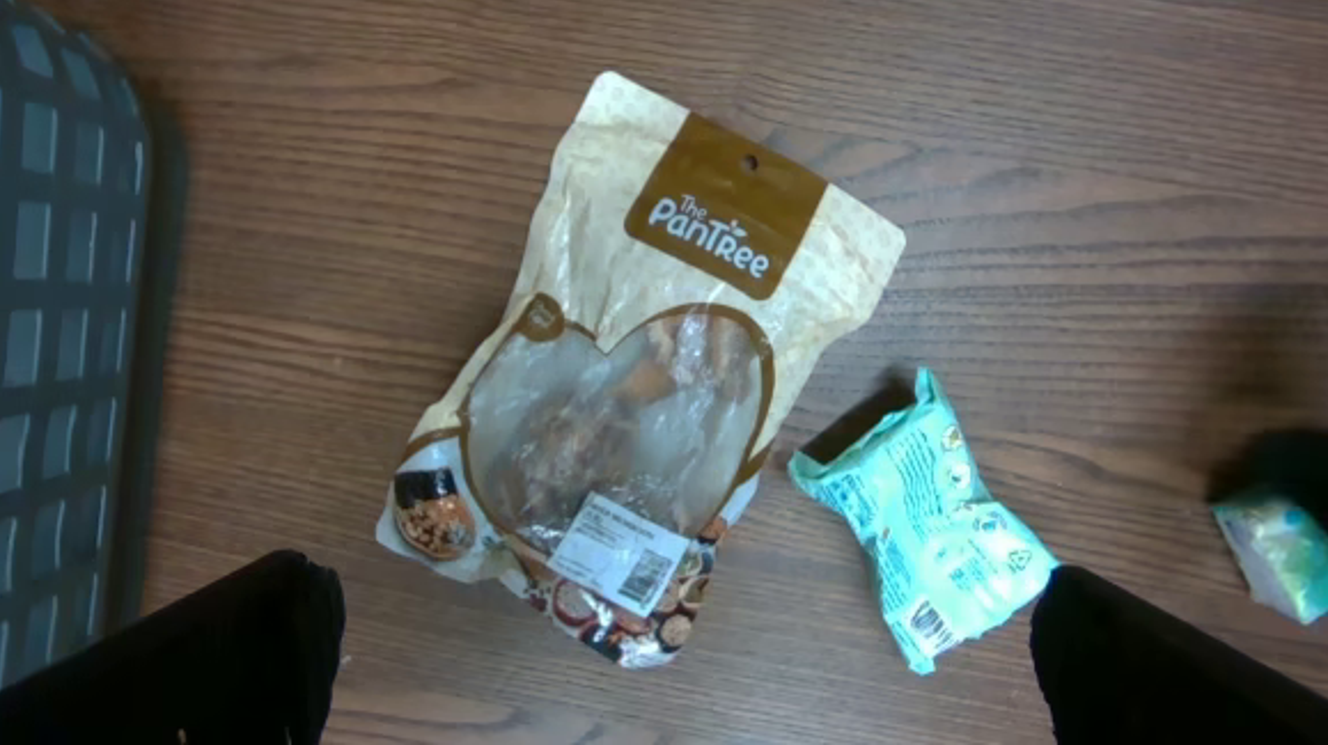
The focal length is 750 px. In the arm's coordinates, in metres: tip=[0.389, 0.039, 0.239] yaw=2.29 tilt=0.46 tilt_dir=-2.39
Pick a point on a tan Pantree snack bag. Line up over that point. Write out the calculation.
Tan Pantree snack bag: at (709, 262)
Where the gripper would land: (684, 415)
Gap right in the image ≈ 0.009 m
Gap up in the image ≈ 0.064 m
Image right, in the arm's axes = (cos(yaw), sin(yaw)) = (cos(2.29), sin(2.29)) = (-0.659, 0.752)
Image up, in the arm's axes = (-sin(yaw), cos(yaw)) = (-0.752, -0.659)
Move = gap right * image right + gap up * image up = 0.009 * (-0.659, 0.752) + 0.064 * (-0.752, -0.659) = (-0.054, -0.035) m
New position = tip + move = (0.389, 0.039) + (-0.054, -0.035) = (0.335, 0.004) m
Length of the move = sqrt((-0.054)^2 + (-0.035)^2) = 0.064 m
Lined up before the move (within 0.02 m)? 0.064 >= 0.02, so no
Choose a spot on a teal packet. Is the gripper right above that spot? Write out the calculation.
Teal packet: at (964, 562)
Where the gripper would land: (684, 415)
Gap right in the image ≈ 0.118 m
Gap up in the image ≈ -0.059 m
Image right, in the arm's axes = (cos(yaw), sin(yaw)) = (cos(2.29), sin(2.29)) = (-0.659, 0.752)
Image up, in the arm's axes = (-sin(yaw), cos(yaw)) = (-0.752, -0.659)
Move = gap right * image right + gap up * image up = 0.118 * (-0.659, 0.752) + (-0.059) * (-0.752, -0.659) = (-0.033, 0.128) m
New position = tip + move = (0.389, 0.039) + (-0.033, 0.128) = (0.356, 0.167) m
Length of the move = sqrt((-0.033)^2 + 0.128^2) = 0.132 m
Lined up (within 0.02 m)? 0.132 >= 0.02, so no
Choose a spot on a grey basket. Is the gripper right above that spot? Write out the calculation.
Grey basket: at (47, 150)
Where the gripper would land: (684, 415)
Gap right in the image ≈ -0.217 m
Gap up in the image ≈ 0.094 m
Image right, in the arm's axes = (cos(yaw), sin(yaw)) = (cos(2.29), sin(2.29)) = (-0.659, 0.752)
Image up, in the arm's axes = (-sin(yaw), cos(yaw)) = (-0.752, -0.659)
Move = gap right * image right + gap up * image up = -0.217 * (-0.659, 0.752) + 0.094 * (-0.752, -0.659) = (0.072, -0.225) m
New position = tip + move = (0.389, 0.039) + (0.072, -0.225) = (0.461, -0.186) m
Length of the move = sqrt(0.072^2 + (-0.225)^2) = 0.236 m
Lined up (within 0.02 m)? 0.236 >= 0.02, so no
